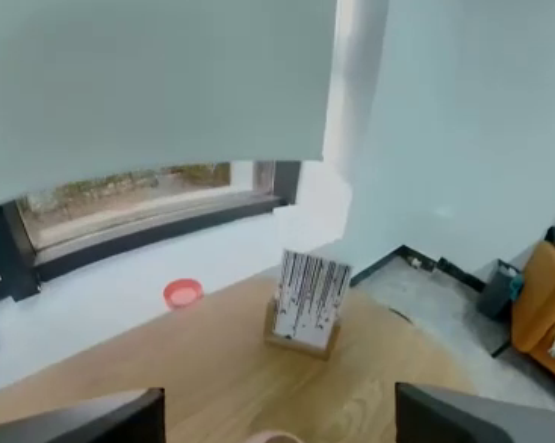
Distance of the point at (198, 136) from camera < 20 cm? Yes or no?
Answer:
No
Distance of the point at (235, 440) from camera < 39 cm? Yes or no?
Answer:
Yes
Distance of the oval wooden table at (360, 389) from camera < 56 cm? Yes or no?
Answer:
Yes
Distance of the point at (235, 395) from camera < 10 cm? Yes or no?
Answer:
No
